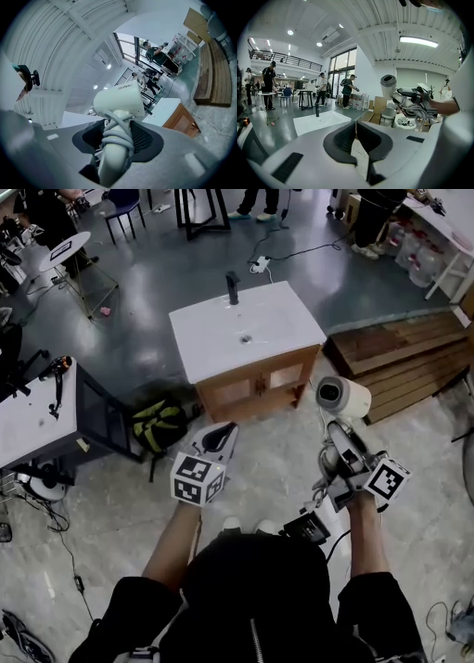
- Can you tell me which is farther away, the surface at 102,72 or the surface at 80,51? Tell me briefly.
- the surface at 102,72
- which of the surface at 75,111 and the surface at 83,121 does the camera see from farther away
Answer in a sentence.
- The surface at 75,111 is further away.
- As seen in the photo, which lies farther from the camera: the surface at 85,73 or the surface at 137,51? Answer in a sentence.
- The surface at 85,73 is the more distant one.
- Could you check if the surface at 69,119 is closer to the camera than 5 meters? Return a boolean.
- true
